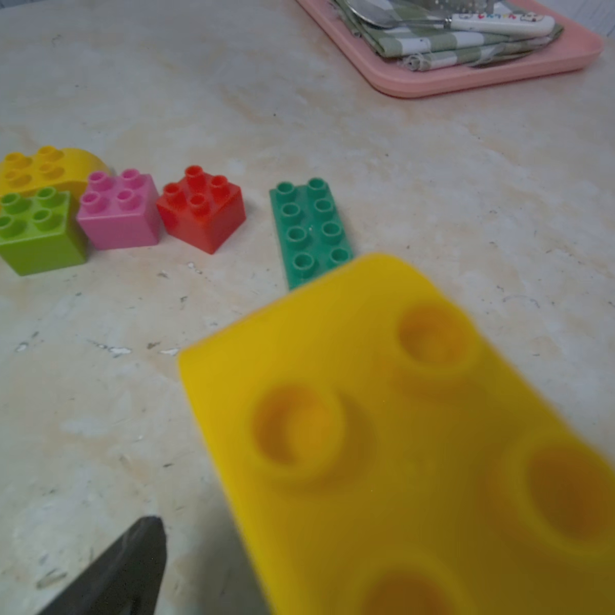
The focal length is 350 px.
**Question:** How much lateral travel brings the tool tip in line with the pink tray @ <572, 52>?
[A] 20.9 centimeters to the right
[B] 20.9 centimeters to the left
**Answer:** A

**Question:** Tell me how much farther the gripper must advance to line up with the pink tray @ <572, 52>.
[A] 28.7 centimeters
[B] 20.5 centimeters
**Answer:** A

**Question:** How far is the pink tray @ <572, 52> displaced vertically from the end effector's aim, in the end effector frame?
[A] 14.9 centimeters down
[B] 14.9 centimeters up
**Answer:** B

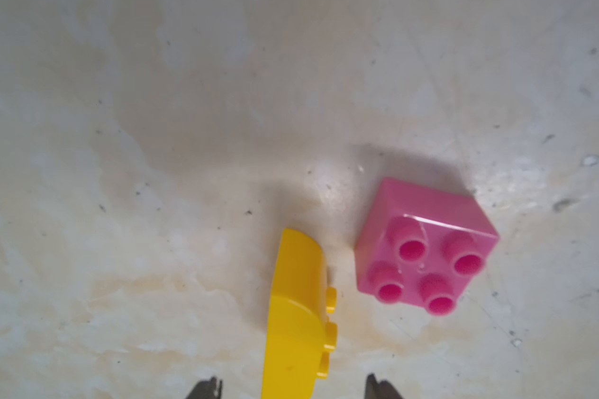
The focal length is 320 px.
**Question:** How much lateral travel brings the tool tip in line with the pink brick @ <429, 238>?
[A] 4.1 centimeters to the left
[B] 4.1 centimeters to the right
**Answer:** B

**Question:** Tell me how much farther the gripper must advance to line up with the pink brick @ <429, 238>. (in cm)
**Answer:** 1.5 centimeters

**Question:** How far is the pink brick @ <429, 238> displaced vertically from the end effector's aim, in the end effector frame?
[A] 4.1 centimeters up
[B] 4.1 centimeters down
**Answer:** A

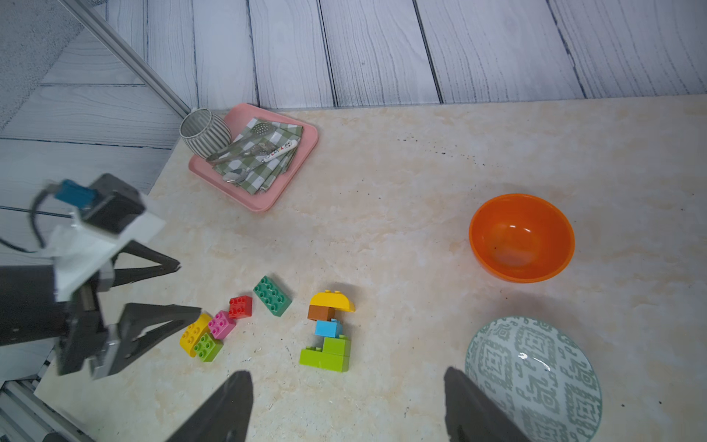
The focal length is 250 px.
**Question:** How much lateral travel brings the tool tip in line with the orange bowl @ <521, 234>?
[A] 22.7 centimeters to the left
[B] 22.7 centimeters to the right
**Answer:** B

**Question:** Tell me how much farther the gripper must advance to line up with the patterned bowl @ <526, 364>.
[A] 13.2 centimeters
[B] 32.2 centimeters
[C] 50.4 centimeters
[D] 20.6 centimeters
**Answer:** A

